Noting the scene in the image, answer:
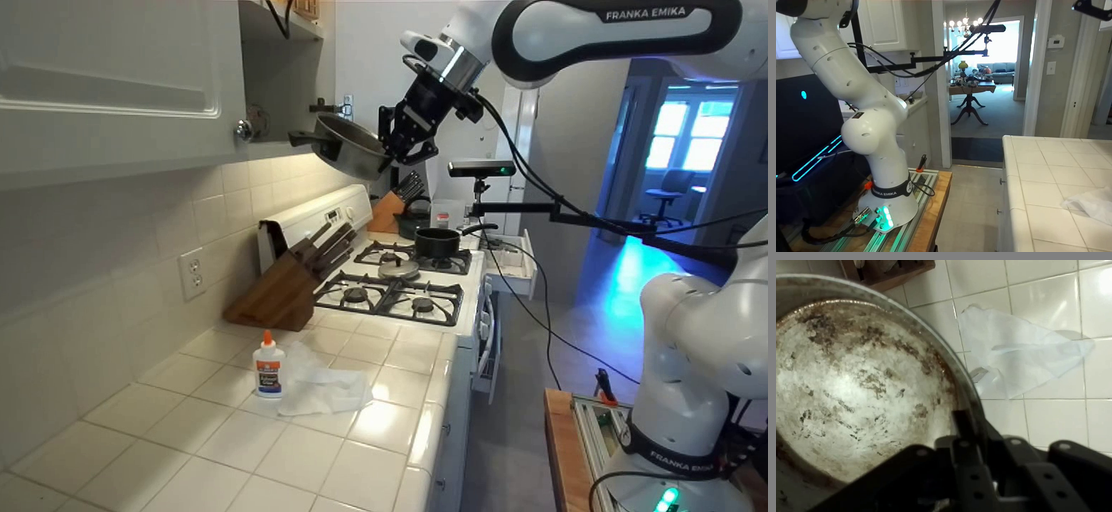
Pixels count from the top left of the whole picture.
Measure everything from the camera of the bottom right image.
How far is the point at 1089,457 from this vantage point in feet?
0.393

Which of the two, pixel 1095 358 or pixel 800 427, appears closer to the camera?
pixel 800 427

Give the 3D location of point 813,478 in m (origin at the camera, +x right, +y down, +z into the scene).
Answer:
(-0.091, 0.065, 0.203)

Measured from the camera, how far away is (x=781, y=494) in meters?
0.188

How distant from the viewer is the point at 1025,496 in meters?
0.099

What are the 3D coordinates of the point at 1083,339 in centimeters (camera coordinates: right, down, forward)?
(23.5, -7.9, 54.3)

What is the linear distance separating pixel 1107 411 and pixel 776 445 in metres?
0.556

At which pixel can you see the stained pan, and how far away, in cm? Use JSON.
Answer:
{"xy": [847, 387], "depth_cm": 19.4}

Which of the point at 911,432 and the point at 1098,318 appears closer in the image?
the point at 911,432

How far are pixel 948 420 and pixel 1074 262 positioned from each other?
17.01 inches

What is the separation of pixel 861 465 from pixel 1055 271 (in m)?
0.462

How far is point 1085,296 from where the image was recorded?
517 millimetres

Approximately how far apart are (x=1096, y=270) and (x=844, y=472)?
482mm

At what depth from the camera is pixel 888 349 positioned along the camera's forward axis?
0.179 m

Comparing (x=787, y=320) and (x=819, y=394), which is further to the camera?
(x=819, y=394)

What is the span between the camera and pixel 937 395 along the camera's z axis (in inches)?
7.29

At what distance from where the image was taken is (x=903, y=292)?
2.172ft

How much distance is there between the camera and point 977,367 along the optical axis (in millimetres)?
648
